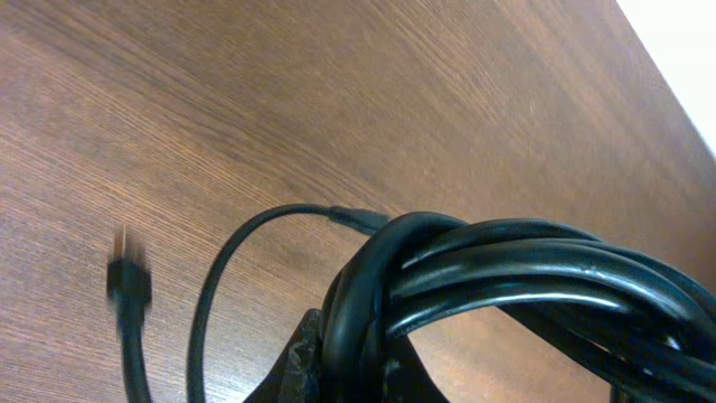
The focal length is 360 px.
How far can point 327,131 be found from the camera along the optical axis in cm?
30.5

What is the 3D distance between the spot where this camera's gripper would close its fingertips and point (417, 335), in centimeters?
29.6

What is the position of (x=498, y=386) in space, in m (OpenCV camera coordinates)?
(0.164, 0.218, 0.426)

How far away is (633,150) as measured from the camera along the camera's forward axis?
50.5cm

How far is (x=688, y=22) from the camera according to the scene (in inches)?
17.11

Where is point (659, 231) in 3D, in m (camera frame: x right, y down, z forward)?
(0.464, 0.045, 0.555)

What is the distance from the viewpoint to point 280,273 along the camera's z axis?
11.74 inches

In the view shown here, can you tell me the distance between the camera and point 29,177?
223mm

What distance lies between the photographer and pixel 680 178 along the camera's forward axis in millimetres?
568

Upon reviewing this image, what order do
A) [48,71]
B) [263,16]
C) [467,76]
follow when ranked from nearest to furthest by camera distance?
[48,71], [263,16], [467,76]

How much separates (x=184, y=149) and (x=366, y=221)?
0.521ft

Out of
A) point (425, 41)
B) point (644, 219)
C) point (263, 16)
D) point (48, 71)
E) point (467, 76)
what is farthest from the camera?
point (644, 219)

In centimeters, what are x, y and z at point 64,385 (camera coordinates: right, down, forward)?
(-19.7, 12.2, 24.0)

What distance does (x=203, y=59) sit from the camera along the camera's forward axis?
259 millimetres

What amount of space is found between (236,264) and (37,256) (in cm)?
12.2

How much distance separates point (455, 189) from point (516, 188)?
0.09 m

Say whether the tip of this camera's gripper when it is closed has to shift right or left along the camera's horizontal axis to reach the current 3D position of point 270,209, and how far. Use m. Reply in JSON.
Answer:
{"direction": "left", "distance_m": 0.070}

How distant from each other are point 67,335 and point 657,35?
2.274 feet

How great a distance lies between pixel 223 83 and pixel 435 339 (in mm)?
313

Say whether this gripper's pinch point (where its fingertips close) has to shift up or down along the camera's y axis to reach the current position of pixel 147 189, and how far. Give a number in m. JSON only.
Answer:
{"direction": "up", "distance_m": 0.042}

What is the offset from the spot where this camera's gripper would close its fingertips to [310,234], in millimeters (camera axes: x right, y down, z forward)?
(-40, -7, 211)

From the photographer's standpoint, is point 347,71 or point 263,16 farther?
point 347,71

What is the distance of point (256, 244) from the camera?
0.29 meters

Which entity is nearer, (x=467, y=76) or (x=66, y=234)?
(x=66, y=234)

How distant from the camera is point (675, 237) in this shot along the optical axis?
1.894 ft

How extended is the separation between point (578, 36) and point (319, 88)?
13.51 inches
